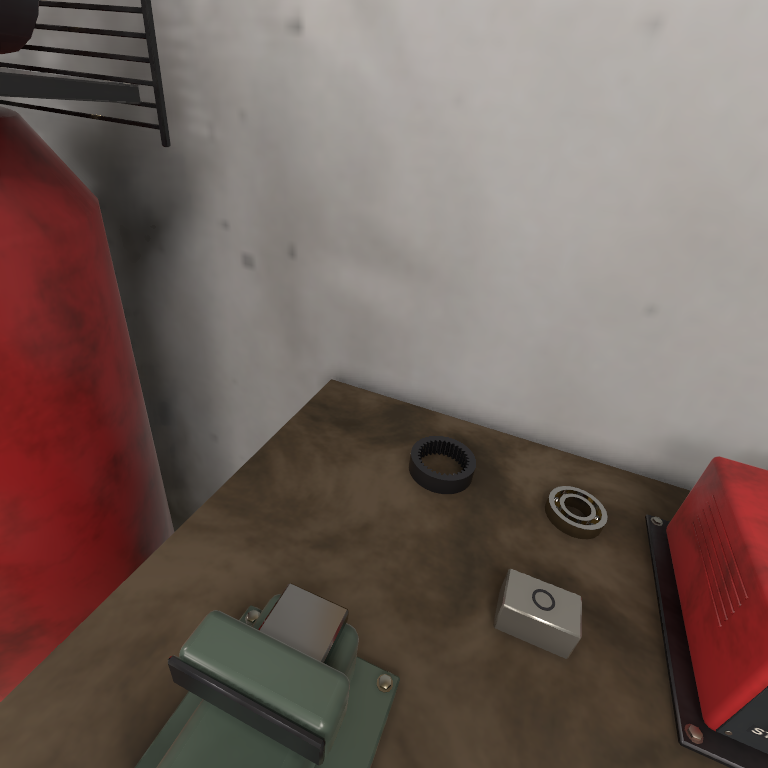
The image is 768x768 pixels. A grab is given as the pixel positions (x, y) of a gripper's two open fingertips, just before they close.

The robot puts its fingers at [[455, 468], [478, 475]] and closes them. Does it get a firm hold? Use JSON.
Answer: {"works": true}

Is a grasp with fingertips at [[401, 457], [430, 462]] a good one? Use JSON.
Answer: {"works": true}

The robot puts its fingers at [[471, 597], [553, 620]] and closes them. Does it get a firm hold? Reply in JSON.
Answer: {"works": false, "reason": "finger_hits_object"}

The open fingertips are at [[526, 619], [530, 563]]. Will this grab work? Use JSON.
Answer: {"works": false, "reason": "finger_hits_object"}

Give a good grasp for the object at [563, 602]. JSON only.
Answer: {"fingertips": [[500, 572], [525, 651]]}

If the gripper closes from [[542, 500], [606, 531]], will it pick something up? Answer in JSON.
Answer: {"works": true}

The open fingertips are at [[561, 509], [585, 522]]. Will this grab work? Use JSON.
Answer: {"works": false, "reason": "too_narrow"}

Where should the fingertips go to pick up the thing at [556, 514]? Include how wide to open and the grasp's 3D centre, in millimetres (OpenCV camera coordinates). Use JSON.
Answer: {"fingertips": [[543, 498], [606, 531]], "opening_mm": 90, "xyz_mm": [272, 187, 633]}

